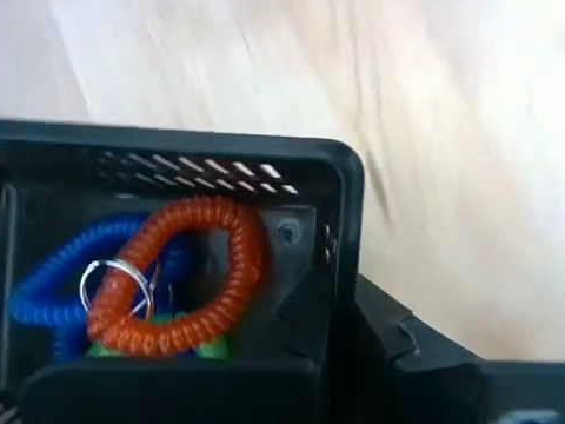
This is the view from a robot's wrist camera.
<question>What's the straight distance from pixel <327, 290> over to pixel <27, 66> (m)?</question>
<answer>0.169 m</answer>
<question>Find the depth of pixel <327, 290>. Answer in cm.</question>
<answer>8.6 cm</answer>
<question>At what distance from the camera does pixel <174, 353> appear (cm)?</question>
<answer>11.2 cm</answer>
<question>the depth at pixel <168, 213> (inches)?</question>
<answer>5.0 in</answer>
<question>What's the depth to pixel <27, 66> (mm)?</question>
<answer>169 mm</answer>
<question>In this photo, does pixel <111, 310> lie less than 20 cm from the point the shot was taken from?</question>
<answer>Yes</answer>
